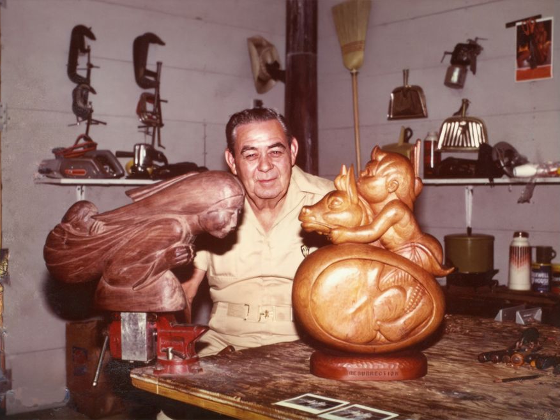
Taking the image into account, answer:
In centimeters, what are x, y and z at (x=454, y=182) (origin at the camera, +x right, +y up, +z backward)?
(136, 21, -481)

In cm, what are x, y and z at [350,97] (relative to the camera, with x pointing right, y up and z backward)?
(67, 108, -592)

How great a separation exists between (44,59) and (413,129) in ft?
10.0

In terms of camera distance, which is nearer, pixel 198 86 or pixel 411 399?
pixel 411 399

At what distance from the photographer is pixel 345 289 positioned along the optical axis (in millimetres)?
1970

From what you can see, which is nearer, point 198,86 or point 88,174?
point 88,174

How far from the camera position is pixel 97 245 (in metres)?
2.11

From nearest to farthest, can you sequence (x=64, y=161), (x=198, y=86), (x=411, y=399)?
(x=411, y=399), (x=64, y=161), (x=198, y=86)

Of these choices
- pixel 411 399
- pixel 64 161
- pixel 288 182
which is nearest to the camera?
pixel 411 399

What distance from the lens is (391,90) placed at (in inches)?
219

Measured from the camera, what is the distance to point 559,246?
4.59 meters

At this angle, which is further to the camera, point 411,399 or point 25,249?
point 25,249

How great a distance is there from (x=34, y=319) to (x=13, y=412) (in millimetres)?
661

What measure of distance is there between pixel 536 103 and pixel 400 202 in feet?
10.4

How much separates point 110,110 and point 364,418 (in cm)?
396

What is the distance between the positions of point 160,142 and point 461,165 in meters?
2.49

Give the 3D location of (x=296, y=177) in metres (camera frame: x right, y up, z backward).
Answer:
(0.08, 0.17, -3.17)

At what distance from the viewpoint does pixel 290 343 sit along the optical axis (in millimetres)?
2420

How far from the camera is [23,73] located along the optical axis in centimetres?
444

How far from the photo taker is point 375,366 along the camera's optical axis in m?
1.98

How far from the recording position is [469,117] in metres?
4.91

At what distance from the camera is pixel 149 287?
81.7 inches

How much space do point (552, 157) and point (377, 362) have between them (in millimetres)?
3261
